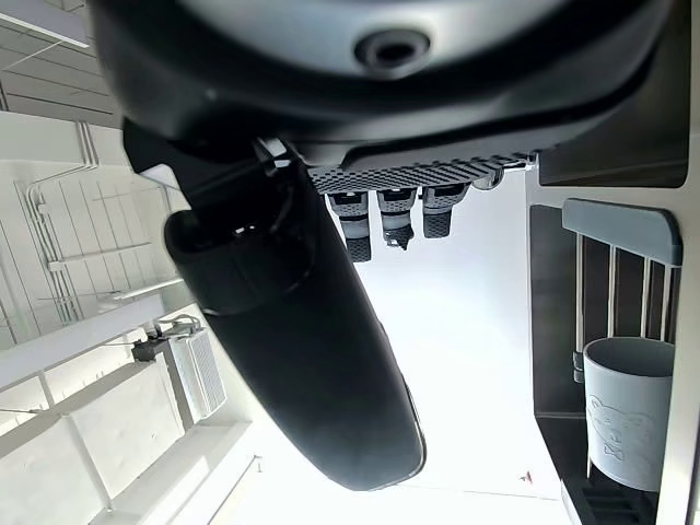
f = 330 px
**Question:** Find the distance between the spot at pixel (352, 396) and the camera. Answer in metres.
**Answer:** 0.067 meters

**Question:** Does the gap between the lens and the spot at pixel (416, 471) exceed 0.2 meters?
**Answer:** No

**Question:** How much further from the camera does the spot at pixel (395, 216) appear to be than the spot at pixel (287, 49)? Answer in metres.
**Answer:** 0.134 meters

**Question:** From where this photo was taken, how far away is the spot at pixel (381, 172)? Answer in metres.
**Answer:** 0.087 meters

